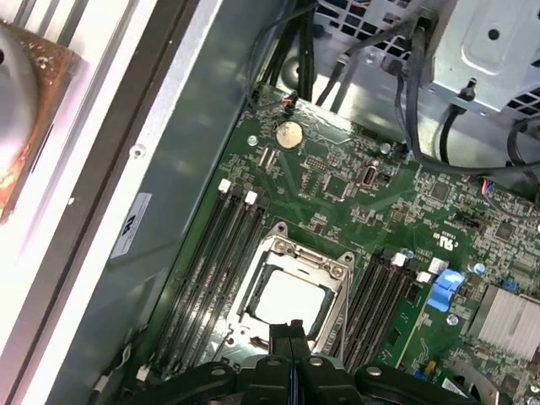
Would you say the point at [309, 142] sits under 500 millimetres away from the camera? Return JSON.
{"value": true}
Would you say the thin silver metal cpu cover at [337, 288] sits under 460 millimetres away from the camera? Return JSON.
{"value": true}
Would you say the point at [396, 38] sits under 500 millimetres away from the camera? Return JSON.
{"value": true}
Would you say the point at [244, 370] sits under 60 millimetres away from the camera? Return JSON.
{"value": false}
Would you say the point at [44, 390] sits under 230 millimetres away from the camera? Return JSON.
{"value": true}
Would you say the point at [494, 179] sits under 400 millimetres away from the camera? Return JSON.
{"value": true}
